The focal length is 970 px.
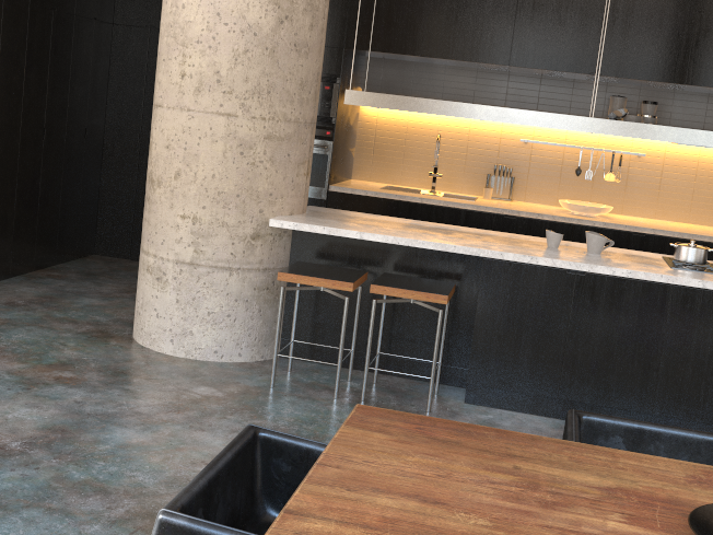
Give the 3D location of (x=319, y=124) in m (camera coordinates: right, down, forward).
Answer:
(-0.33, -1.28, 8.63)

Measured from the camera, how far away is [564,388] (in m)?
5.76

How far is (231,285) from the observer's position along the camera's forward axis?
6101mm

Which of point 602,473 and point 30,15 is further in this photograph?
point 30,15

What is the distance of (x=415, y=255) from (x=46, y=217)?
3.67 m

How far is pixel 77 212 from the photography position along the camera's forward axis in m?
8.77

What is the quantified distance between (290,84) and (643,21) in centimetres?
352

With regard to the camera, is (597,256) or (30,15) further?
(30,15)

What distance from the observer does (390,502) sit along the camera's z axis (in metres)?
2.43

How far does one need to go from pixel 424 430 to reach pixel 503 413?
9.56 ft

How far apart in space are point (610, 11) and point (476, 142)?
191cm

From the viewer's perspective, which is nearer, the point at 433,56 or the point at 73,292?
the point at 73,292

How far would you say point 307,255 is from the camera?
631 centimetres

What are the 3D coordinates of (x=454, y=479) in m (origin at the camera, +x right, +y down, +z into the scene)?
(0.26, 0.57, 2.63)

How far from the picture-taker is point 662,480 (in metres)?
2.80

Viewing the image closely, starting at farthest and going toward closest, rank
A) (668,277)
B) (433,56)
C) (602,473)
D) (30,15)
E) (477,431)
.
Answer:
(433,56), (30,15), (668,277), (477,431), (602,473)

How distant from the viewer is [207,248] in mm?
6045

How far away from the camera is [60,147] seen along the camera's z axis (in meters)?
8.29

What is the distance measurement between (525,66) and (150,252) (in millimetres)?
3754

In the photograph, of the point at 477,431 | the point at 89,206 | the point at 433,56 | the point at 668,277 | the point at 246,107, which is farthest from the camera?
the point at 89,206

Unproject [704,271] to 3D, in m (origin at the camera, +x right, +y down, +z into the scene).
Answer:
(2.09, 0.02, 5.83)

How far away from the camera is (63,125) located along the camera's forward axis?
828 cm

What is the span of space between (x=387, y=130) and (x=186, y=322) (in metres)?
4.04
